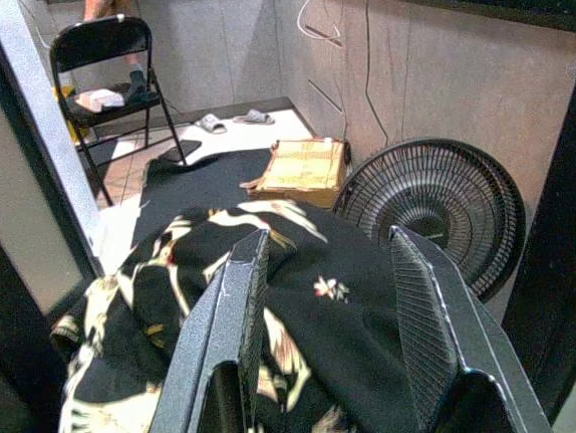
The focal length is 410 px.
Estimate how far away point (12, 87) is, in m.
0.980
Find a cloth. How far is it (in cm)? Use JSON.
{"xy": [331, 370], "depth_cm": 31.9}
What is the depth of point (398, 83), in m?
1.088
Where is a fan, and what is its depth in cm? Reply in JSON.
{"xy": [439, 187], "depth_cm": 67.2}
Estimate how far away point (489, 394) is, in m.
0.064
